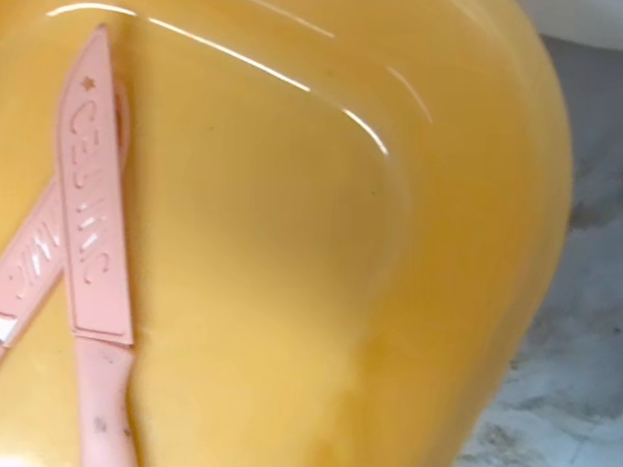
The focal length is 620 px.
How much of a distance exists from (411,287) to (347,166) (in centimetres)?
3.7

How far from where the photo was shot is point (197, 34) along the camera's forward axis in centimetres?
19.2

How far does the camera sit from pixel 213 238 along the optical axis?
18.9cm

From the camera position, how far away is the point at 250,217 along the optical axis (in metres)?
0.190

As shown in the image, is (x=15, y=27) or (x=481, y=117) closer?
(x=481, y=117)

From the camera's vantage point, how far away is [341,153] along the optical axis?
193mm

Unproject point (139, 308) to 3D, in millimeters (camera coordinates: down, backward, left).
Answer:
(21, -186, 53)

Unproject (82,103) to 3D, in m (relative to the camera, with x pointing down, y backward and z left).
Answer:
(-0.036, -0.176, 0.067)

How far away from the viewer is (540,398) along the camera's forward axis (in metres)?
0.197

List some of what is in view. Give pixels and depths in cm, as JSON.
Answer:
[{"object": "yellow storage box", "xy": [521, 152], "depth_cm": 13.6}]

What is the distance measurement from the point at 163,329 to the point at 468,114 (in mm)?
97

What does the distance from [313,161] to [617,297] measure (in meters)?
0.088

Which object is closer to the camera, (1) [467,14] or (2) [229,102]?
(1) [467,14]

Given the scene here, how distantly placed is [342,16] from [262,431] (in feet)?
0.353

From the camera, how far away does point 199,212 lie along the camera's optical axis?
0.189 meters

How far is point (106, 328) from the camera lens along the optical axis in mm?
177

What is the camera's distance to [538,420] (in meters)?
0.196
